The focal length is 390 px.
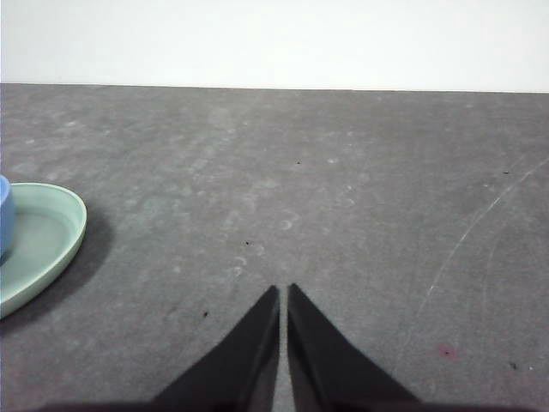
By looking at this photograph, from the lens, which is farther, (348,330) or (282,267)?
(282,267)

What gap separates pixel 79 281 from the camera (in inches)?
11.89

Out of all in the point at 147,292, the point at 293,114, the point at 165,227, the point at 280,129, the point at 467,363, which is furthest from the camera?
the point at 293,114

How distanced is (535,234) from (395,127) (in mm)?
251

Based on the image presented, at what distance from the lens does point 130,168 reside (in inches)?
18.17

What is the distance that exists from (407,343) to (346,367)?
18.9 cm

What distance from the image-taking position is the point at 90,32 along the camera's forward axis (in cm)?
71.2

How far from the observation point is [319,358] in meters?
0.079

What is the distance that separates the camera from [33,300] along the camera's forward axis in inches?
11.27

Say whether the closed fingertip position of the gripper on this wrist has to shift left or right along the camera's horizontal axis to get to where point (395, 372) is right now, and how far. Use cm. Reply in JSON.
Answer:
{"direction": "right", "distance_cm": 6.6}

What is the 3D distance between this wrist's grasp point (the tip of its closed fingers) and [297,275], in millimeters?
176

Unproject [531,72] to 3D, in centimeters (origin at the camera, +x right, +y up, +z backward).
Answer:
(39.6, 21.0, -61.4)

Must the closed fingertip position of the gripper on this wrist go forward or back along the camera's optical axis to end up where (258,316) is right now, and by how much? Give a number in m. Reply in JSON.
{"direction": "back", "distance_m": 0.024}

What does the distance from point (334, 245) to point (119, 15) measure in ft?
2.005

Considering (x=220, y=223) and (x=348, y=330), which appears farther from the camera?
(x=220, y=223)

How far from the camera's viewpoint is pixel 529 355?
0.233 meters

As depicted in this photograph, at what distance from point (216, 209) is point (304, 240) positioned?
0.321ft

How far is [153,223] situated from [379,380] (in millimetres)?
322

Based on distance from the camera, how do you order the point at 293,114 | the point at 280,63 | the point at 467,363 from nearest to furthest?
the point at 467,363
the point at 293,114
the point at 280,63

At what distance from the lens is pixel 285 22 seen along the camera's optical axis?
0.643m

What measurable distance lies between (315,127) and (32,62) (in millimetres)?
609

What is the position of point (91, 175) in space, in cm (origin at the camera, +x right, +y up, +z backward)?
(-22.0, 3.4, -45.1)

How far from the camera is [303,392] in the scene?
95mm

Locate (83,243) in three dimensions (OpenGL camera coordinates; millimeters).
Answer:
(-174, -34, -342)

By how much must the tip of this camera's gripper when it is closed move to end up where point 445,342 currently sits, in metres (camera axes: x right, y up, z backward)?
(0.102, -0.057, -0.121)

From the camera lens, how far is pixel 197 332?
25.3cm

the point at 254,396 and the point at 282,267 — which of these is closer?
the point at 254,396
